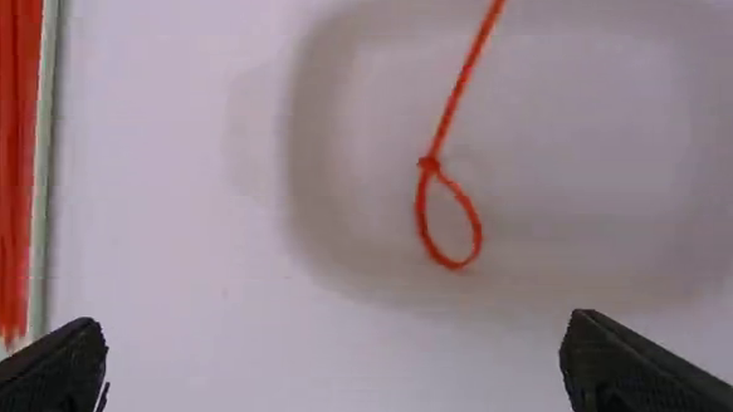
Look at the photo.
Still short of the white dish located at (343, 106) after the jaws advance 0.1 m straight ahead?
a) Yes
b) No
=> a) Yes
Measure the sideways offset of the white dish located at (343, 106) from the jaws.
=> Right by 0.004 m.
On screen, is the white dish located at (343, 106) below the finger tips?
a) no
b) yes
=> a) no
